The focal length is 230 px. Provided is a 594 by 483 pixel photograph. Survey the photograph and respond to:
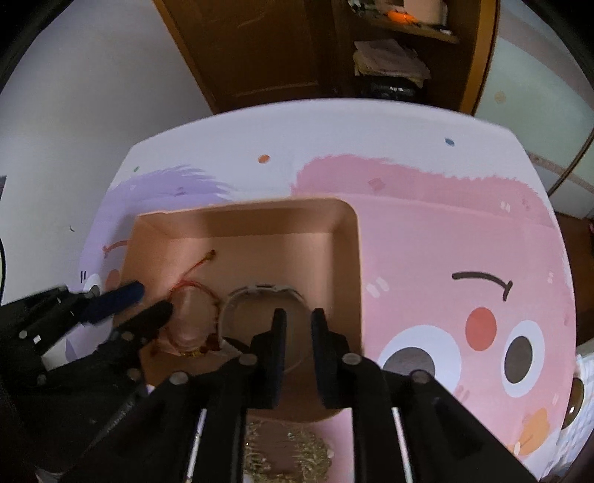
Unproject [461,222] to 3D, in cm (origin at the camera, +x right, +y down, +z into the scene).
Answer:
(14.3, -2.9, 15.9)

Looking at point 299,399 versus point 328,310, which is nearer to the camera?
point 299,399

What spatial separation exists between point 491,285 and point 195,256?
25.5cm

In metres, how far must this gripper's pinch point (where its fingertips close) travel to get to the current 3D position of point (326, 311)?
0.03

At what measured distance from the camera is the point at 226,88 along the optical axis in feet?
3.56

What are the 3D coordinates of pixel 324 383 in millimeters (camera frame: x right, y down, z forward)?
(10, 47, 75)

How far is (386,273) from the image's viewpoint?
0.16 m

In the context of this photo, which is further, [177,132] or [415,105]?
[177,132]

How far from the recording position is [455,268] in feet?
0.48

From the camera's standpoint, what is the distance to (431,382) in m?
0.06

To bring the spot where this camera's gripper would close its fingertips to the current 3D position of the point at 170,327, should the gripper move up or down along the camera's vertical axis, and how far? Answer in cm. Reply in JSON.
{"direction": "down", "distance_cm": 2.3}

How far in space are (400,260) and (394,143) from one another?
130mm

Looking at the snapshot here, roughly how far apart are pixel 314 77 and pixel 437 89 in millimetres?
727

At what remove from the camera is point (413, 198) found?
175mm

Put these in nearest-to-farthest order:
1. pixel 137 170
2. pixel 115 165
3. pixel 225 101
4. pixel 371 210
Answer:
pixel 371 210 < pixel 137 170 < pixel 115 165 < pixel 225 101

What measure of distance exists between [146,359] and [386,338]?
0.612 ft

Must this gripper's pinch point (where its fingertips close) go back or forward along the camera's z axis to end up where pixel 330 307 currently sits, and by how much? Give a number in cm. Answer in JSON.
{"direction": "forward", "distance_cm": 2.1}

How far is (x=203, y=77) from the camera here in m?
0.98

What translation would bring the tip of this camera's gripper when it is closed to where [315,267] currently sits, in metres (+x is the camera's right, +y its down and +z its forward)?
(0.012, -0.028, 0.035)

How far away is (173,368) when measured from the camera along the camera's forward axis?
0.455 ft

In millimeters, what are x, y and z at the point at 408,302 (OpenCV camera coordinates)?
(79, 33, 146)

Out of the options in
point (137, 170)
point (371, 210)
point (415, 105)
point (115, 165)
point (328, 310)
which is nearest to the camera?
point (328, 310)

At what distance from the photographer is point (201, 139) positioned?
25.8 cm

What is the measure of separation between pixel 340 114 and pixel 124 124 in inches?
37.51

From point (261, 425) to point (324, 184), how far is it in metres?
0.20

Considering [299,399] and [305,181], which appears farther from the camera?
[305,181]

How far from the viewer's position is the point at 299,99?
1152 mm
